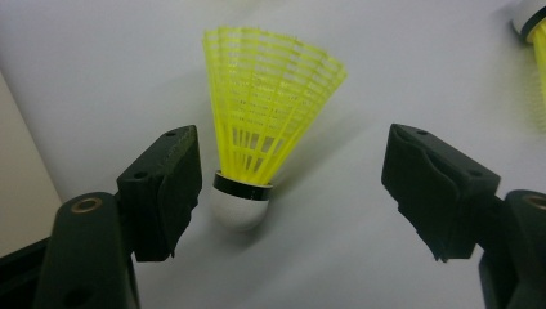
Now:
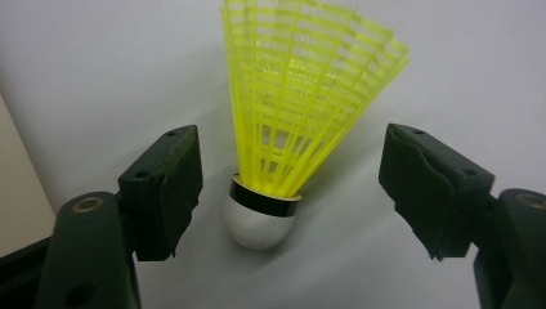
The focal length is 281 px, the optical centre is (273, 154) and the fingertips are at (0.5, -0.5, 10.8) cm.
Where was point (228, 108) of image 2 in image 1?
[210, 118]
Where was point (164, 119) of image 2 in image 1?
[156, 129]
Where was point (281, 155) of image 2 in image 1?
[253, 150]
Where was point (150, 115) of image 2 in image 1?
[144, 127]
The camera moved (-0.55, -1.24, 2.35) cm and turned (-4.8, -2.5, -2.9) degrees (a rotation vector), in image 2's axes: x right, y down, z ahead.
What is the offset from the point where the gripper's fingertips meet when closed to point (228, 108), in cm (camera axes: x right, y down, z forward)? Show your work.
Match in image 1: (210, 118)
Lens distortion: small
With the camera's turn undone = (210, 118) rotated by (4.8, 2.5, 2.9) degrees = (224, 91)
Shift in y = 91 - 108 = -17 px
Pixels from centre = 91 - 154 = -63 px
Depth = (focal length * move down - pixels from centre * move ahead) / shift = (281 * (-1.24) - (-63) * 2.35) / (-17) = (-348.44 - (-148.05)) / (-17) = -200.39 / (-17) = 11.8 cm
Right of the camera = (x - centre x) * depth / focal length = (228 - 273) * 11.8 / 281 = -1.9 cm
Down from the camera = (y - centre y) * depth / focal length = (108 - 154) * 11.8 / 281 = -1.9 cm
Offset = (right, down, depth) - fingertips = (-1.9, -1.9, 11.8) - (0.5, -0.5, 10.8) = (-2.4, -1.4, 1.0) cm
Would closing now pinch that exact spot? maybe
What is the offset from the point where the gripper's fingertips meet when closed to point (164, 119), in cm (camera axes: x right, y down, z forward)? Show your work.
Match in image 1: (156, 129)
Lens distortion: small
With the camera's turn undone = (156, 129) rotated by (4.8, 2.5, 2.9) degrees = (171, 100)
Shift in y = 100 - 119 = -19 px
Pixels from centre = 100 - 154 = -54 px
Depth = (focal length * move down - pixels from centre * move ahead) / shift = (281 * (-1.24) - (-54) * 2.35) / (-19) = (-348.44 - (-126.9)) / (-19) = -221.54 / (-19) = 11.7 cm
Right of the camera = (x - centre x) * depth / focal length = (164 - 273) * 11.7 / 281 = -4.5 cm
Down from the camera = (y - centre y) * depth / focal length = (119 - 154) * 11.7 / 281 = -1.5 cm
Offset = (right, down, depth) - fingertips = (-4.5, -1.5, 11.7) - (0.5, -0.5, 10.8) = (-5.0, -1.0, 0.9) cm
Would closing now pinch that exact spot? no
